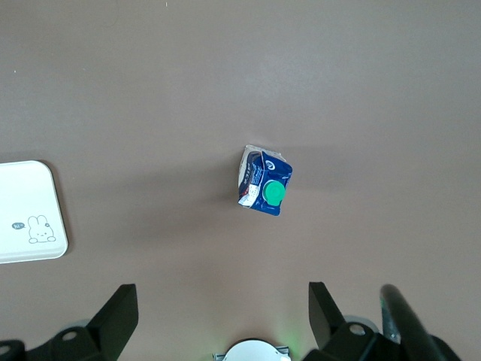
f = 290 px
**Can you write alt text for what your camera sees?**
A small blue and white carton and a white object with a bunny drawing on a plain surface, with dark gripper parts along the bottom edge.

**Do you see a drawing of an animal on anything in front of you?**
Yes, there is one.

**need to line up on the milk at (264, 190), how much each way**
Right: 0.04 metres, up: 0.02 metres.

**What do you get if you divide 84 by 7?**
84 divided by 7 is 12.

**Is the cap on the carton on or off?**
It's on.

